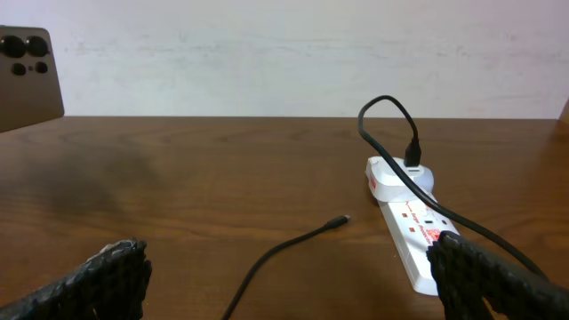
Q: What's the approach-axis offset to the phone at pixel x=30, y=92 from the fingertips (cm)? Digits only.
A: 16.2
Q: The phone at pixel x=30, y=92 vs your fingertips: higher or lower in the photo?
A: higher
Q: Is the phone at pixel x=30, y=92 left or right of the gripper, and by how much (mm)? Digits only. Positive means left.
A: 207
